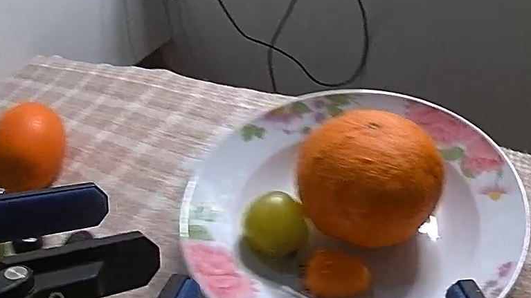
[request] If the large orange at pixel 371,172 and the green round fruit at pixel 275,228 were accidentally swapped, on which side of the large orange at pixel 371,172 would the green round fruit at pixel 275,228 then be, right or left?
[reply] right
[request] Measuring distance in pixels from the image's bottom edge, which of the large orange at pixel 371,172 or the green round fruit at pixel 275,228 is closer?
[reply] the green round fruit
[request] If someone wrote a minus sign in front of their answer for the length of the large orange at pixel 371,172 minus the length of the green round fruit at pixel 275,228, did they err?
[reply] yes
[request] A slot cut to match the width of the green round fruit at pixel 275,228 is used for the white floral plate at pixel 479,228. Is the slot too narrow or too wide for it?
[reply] too narrow
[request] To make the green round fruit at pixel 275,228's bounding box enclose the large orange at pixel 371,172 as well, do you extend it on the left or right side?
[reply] right
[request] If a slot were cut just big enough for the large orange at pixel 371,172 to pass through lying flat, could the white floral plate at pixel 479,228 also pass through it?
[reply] no
